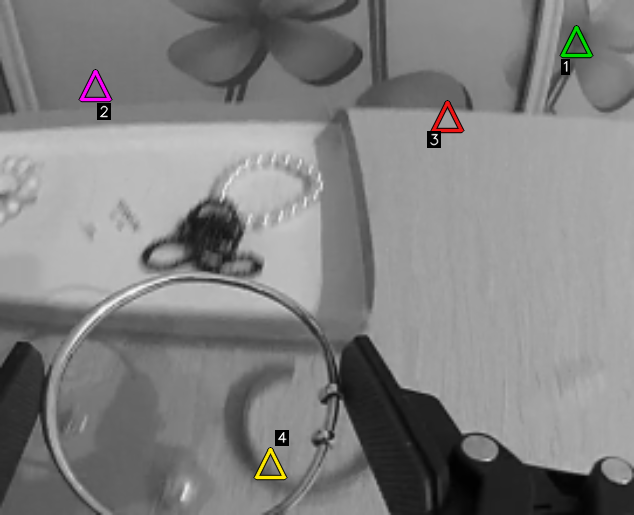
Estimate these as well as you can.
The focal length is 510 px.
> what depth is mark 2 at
27.7 inches.
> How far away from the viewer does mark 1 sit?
28.9 inches from the camera.
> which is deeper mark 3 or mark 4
Mark 3 is further.
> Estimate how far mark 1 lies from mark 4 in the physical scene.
~32.8 inches
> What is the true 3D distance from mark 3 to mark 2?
Straight line: 22.0 inches.
